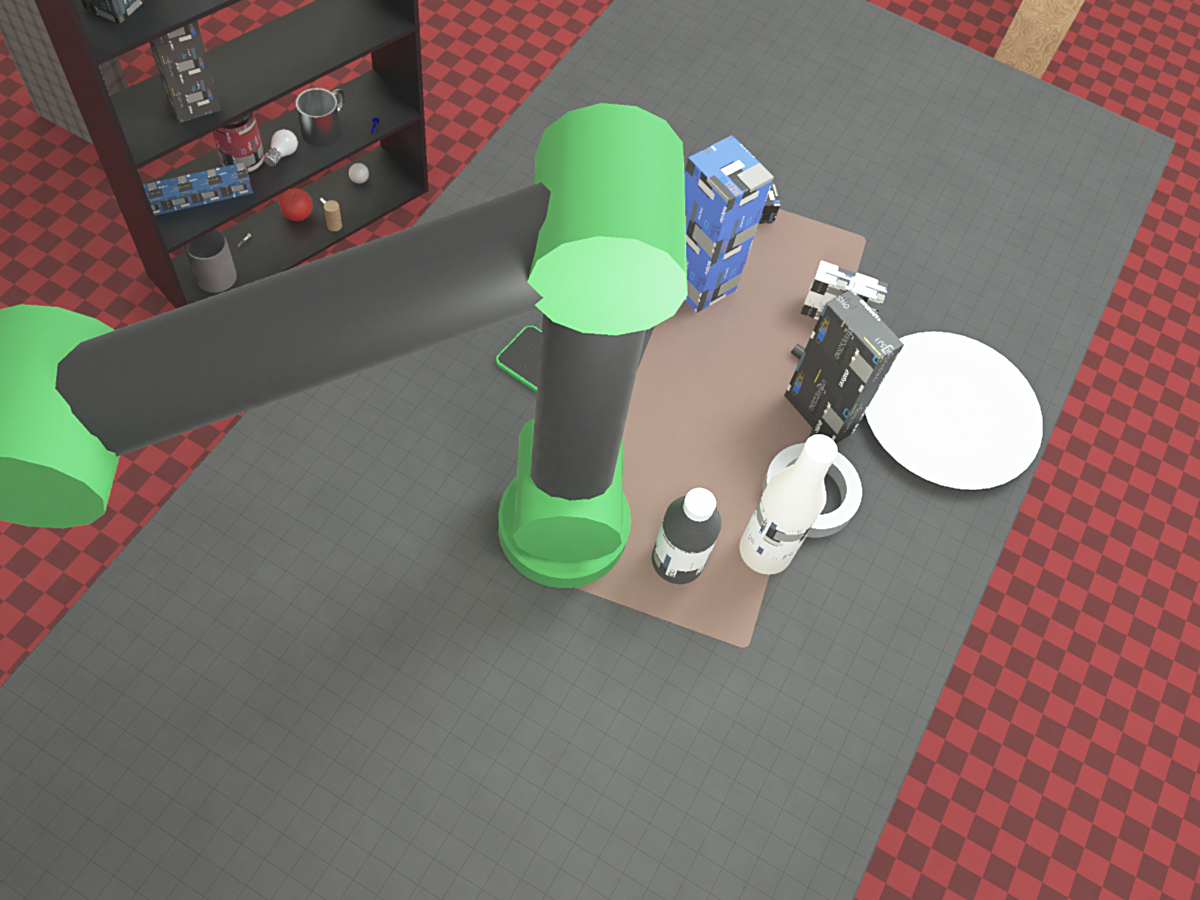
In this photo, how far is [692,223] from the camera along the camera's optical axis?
1308 mm

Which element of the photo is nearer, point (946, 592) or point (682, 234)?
point (682, 234)

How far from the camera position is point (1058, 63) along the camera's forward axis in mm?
2902

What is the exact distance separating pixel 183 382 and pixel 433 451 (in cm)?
53.1

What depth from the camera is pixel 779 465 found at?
128.0 cm

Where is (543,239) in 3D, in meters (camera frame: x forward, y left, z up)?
(0.746, 0.038, 0.140)

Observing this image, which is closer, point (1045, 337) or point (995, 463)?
point (995, 463)

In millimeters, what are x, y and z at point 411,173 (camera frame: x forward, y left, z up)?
(2486, 417, 612)

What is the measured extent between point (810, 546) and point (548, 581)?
0.987 feet

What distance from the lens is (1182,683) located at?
2092mm

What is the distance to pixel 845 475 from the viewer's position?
1282mm

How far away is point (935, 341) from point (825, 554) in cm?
33.3

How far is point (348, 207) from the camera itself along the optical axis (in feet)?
7.996

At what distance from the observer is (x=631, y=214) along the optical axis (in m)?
0.731

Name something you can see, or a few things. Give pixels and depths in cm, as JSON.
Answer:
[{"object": "bottle", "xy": [788, 509], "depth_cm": 111.3}]

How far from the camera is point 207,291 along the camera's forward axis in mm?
2296

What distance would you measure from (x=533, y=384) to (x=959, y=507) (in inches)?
20.33

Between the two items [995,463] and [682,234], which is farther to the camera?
[995,463]
